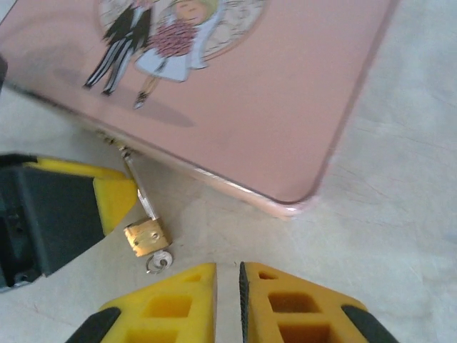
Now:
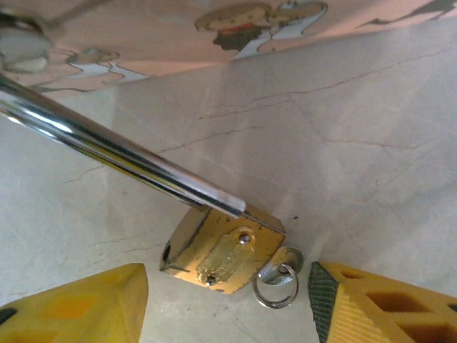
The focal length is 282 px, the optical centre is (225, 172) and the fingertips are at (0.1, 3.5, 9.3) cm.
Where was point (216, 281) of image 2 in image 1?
[137, 245]
